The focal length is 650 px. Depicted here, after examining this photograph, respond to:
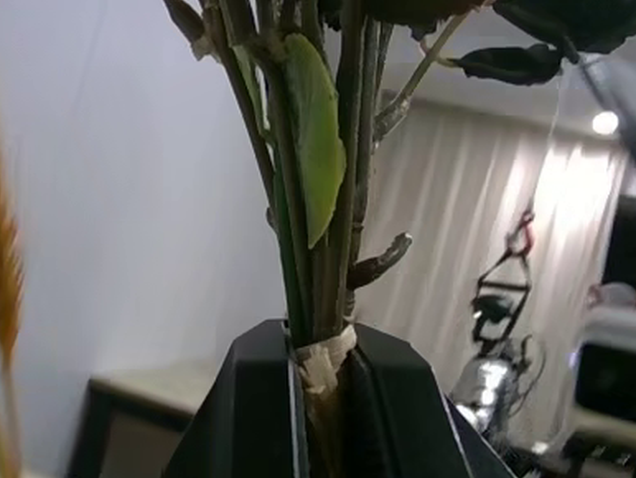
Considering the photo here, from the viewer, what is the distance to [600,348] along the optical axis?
260 mm

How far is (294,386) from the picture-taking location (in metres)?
0.071

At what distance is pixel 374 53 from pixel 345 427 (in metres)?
0.048

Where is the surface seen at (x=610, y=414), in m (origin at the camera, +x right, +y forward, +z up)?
(0.117, 0.262, -0.070)

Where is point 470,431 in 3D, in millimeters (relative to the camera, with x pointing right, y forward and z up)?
(17, 72, -21)

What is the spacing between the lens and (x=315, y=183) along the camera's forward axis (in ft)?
0.273

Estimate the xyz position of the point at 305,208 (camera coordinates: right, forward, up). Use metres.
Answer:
(-0.002, 0.085, 0.004)

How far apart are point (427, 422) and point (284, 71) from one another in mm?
47

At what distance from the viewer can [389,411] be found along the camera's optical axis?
70 millimetres

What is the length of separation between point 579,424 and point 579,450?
1.1 cm

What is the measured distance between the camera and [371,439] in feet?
0.227

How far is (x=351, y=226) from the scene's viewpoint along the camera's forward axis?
86 millimetres

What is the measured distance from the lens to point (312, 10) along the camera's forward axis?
0.286ft

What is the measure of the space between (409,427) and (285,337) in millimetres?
21

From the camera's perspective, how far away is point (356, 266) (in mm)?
88

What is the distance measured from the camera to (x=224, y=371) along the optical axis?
7.7 cm
